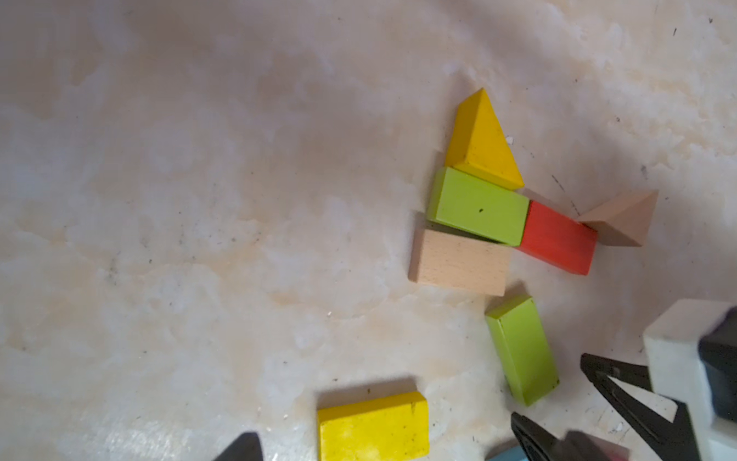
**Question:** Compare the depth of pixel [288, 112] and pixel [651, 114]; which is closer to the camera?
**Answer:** pixel [288, 112]

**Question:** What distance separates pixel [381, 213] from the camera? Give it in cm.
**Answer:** roughly 21.4 cm

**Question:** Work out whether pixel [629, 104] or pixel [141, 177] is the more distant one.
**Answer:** pixel [629, 104]

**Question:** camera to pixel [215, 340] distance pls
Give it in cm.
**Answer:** roughly 19.1 cm

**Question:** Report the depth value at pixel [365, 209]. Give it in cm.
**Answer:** roughly 21.1 cm

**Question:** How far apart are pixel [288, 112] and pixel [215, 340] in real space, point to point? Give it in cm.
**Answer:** roughly 11.4 cm

